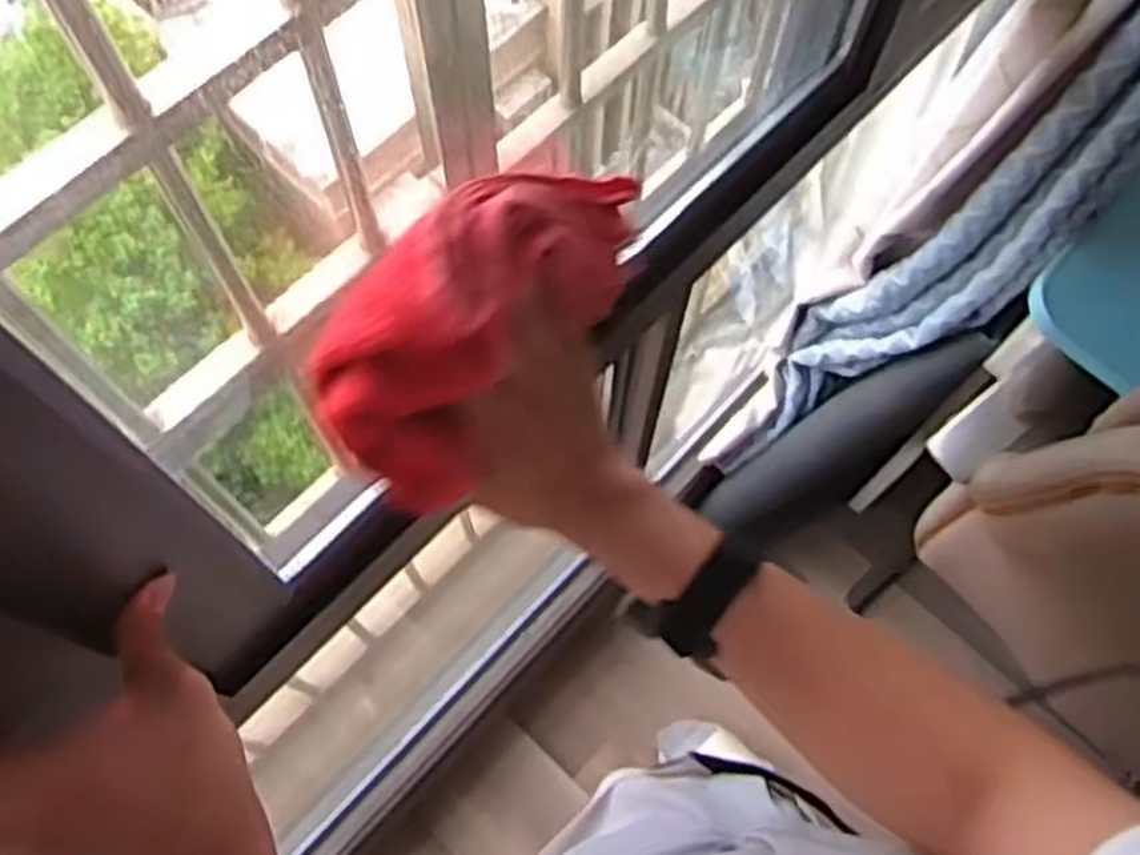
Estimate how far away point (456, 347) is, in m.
0.387
